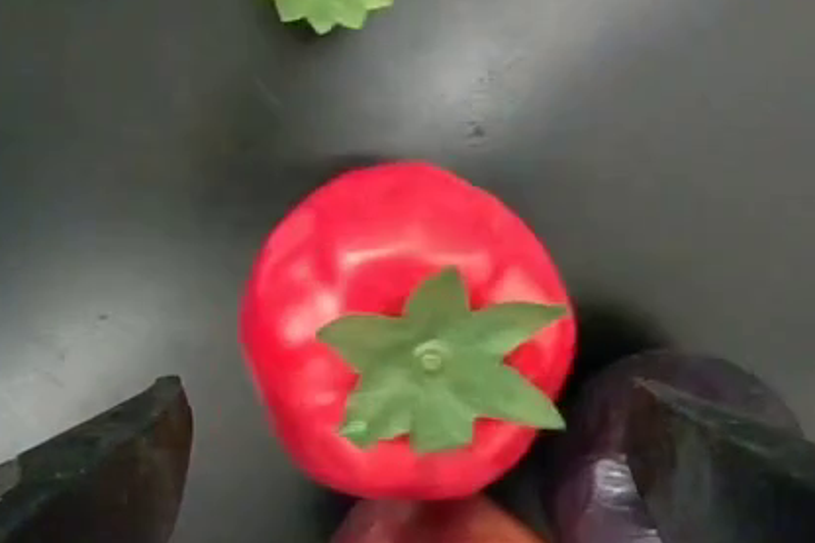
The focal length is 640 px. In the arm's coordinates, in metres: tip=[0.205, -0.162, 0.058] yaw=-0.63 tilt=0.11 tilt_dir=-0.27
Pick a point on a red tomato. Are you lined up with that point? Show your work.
Red tomato: pixel (396, 222)
Spot straight below the gripper: (410, 404)
Gap right in the image ≈ -0.001 m
Gap up in the image ≈ 0.029 m
Image right, in the arm's axes = (cos(yaw), sin(yaw)) = (cos(-0.63), sin(-0.63)) = (0.808, -0.589)
Image up, in the arm's axes = (-sin(yaw), cos(yaw)) = (0.589, 0.808)
Move = gap right × image right + gap up × image up = -0.001 × (0.808, -0.589) + 0.029 × (0.589, 0.808) = (0.016, 0.024) m
Goal = tip + move = (0.205, -0.162) + (0.016, 0.024) = (0.221, -0.138) m
Distance to move = √(0.016² + 0.024²) = 0.029 m
Lined up (within 0.02 m)? 0.029 ≥ 0.02, so no
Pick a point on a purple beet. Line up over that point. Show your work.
Purple beet: pixel (602, 522)
Spot straight below the gripper: (410, 404)
Gap right in the image ≈ 0.044 m
Gap up in the image ≈ -0.036 m
Image right, in the arm's axes = (cos(yaw), sin(yaw)) = (cos(-0.63), sin(-0.63)) = (0.808, -0.589)
Image up, in the arm's axes = (-sin(yaw), cos(yaw)) = (0.589, 0.808)
Move = gap right × image right + gap up × image up = 0.044 × (0.808, -0.589) + (-0.036) × (0.589, 0.808) = (0.014, -0.055) m
Goal = tip + move = (0.205, -0.162) + (0.014, -0.055) = (0.219, -0.217) m
Distance to move = √(0.014² + (-0.055)²) = 0.057 m
Lined up to begin with (within 0.02 m)? 0.057 ≥ 0.02, so no
